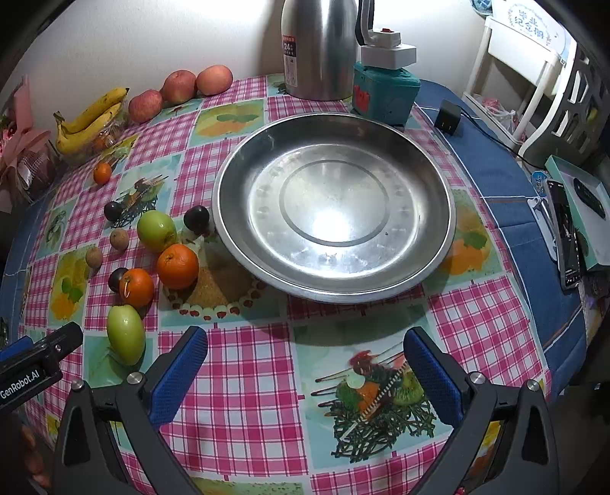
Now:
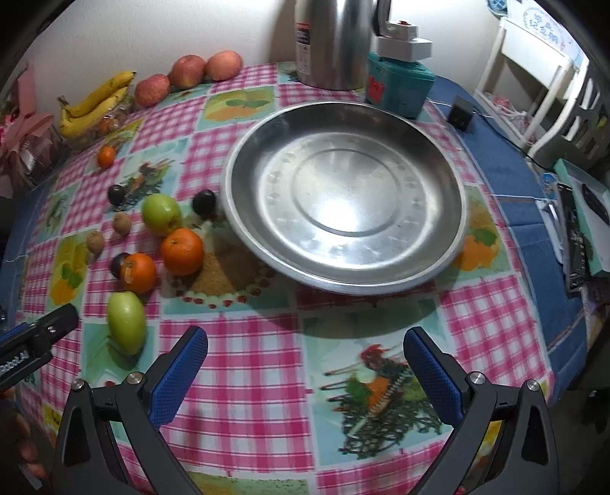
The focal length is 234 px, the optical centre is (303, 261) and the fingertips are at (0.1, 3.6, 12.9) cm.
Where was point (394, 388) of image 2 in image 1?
[384, 393]
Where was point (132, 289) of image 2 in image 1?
[130, 303]
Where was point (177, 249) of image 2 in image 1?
[172, 264]
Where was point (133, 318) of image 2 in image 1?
[132, 330]
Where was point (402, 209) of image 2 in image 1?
[390, 217]
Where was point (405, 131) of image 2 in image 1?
[391, 139]
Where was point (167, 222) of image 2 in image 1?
[162, 238]
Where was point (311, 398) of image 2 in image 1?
[303, 404]
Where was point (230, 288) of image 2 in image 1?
[223, 300]
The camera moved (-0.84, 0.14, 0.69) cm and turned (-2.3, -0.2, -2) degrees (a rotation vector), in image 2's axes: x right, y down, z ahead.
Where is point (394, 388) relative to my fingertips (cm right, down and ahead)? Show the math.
In image 1: (384, 393)
Lens distortion: too large to triangulate
Estimated depth ≈ 14.2 cm
Right of the camera ≈ 6.5 cm
Down from the camera ≈ 9.2 cm
From the fingertips = (right, down, depth) - fingertips = (6.5, 9.2, 14.2) - (0.1, 3.6, 12.9) = (6.4, 5.6, 1.3) cm
Between the fingers? no
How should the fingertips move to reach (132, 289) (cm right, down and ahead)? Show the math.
In image 1: (130, 303)
Lens distortion: too large to triangulate
Estimated depth ≈ 16.1 cm
Right of the camera ≈ -14.8 cm
Down from the camera ≈ 2.4 cm
From the fingertips = (right, down, depth) - fingertips = (-14.8, 2.4, 16.1) - (0.1, 3.6, 12.9) = (-14.9, -1.2, 3.2) cm
Between the fingers? no
